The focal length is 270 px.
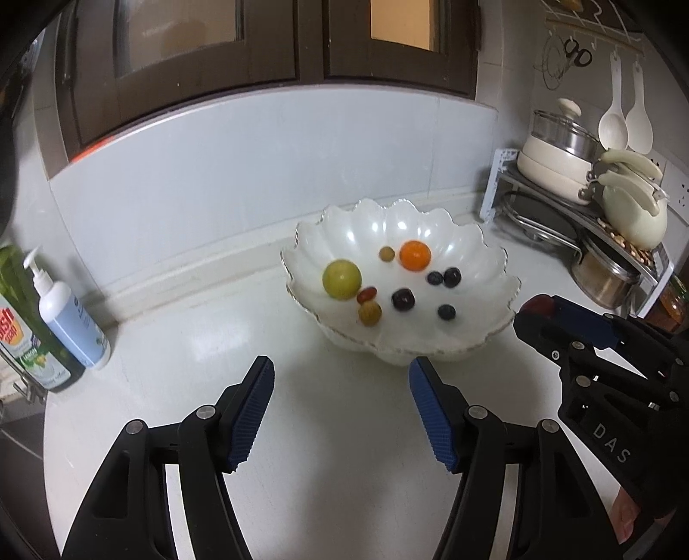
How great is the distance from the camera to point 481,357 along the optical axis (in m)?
0.27

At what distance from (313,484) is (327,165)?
1.227 feet

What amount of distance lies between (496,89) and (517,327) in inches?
21.48

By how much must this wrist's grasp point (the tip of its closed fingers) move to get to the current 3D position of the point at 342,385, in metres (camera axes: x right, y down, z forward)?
(0.001, 0.058, 0.123)

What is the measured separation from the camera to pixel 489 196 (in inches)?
17.12

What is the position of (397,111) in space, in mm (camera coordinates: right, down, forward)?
(82, -268, 322)

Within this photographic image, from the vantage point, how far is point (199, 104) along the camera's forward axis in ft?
0.75

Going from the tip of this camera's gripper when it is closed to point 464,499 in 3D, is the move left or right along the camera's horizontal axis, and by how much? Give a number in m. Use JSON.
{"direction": "right", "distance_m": 0.028}

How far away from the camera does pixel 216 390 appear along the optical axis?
0.799 feet

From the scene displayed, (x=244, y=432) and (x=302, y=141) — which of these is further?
(x=302, y=141)

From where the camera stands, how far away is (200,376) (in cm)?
25.4

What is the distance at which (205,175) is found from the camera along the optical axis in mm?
271

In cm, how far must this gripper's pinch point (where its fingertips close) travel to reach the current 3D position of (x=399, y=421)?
13.7

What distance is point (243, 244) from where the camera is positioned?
1.157 feet

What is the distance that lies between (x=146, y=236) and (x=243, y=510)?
1.096 feet

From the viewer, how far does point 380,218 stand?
39.3cm

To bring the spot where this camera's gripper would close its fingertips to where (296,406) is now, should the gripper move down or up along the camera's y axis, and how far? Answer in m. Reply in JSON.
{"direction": "down", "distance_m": 0.075}

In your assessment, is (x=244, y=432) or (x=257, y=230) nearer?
(x=244, y=432)

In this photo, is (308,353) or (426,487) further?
(308,353)

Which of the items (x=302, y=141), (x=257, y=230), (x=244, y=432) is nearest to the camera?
(x=244, y=432)

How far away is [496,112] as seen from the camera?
385 mm

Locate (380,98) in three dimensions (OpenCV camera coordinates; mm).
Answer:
(54, -272, 298)

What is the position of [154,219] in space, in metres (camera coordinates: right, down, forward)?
(-0.240, -0.094, 0.269)

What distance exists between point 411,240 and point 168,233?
1.093ft

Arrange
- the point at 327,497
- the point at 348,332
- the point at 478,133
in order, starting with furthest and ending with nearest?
the point at 478,133 → the point at 348,332 → the point at 327,497

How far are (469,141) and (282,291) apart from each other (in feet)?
1.46

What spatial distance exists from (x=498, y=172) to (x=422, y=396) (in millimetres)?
478
